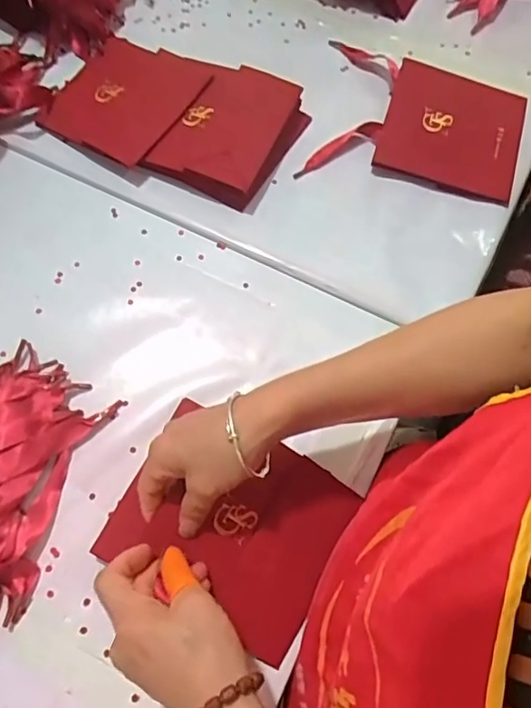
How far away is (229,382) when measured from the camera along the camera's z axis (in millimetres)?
488

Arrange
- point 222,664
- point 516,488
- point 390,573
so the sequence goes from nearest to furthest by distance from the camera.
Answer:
point 516,488 < point 390,573 < point 222,664

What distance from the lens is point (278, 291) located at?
19.97 inches

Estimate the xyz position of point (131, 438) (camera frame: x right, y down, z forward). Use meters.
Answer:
(-0.113, 0.072, 0.459)

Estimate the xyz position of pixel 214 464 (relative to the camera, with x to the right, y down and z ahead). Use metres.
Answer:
(-0.032, 0.069, 0.342)

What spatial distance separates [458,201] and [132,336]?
344mm

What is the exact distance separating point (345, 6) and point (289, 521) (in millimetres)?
582

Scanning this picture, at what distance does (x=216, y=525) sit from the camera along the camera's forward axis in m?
0.396

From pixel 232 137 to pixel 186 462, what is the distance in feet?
1.110

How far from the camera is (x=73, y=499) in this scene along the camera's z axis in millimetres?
439

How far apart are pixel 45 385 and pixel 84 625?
0.191m

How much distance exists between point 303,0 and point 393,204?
292 mm

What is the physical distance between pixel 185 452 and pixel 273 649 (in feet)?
0.557

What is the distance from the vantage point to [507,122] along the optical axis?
56.0 centimetres

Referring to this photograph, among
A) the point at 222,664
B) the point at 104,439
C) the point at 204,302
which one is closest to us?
the point at 222,664

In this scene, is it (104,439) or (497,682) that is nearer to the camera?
(497,682)

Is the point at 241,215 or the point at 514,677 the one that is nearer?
the point at 514,677

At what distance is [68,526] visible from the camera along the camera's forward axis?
16.97 inches

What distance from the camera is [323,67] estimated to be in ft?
1.993

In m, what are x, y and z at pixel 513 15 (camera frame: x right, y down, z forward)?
(0.294, -0.402, 0.644)

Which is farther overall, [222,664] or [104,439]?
[104,439]

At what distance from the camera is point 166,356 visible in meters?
0.492

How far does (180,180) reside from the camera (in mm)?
536
